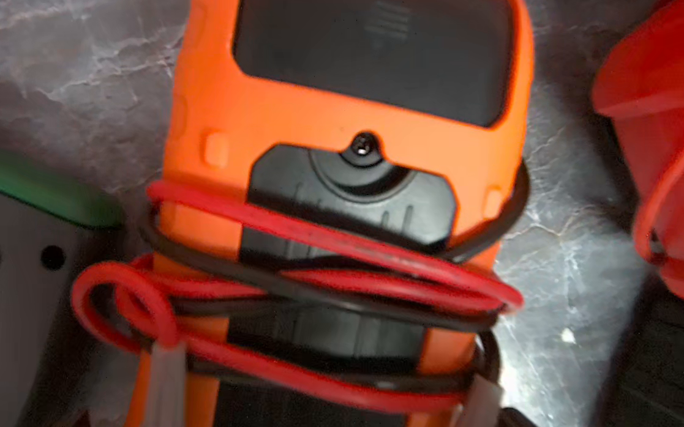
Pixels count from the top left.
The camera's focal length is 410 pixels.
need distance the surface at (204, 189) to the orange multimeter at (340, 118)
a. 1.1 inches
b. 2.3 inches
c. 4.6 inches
a. 1.1 inches
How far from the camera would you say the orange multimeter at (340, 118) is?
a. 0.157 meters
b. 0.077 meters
b. 0.077 meters
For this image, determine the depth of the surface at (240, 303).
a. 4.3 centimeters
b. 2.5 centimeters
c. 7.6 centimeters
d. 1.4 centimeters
c. 7.6 centimeters
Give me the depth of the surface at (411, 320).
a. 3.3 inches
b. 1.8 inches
a. 3.3 inches
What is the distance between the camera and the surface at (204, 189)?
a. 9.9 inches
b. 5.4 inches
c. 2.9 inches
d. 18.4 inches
c. 2.9 inches
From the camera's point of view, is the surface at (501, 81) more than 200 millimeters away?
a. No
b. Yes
a. No
